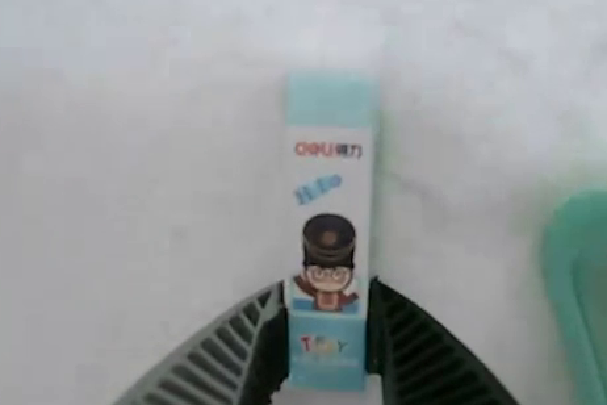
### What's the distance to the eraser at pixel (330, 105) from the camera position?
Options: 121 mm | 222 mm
121 mm

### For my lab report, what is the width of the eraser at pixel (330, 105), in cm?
1.7 cm.

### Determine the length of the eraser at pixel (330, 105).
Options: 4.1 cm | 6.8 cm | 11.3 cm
6.8 cm

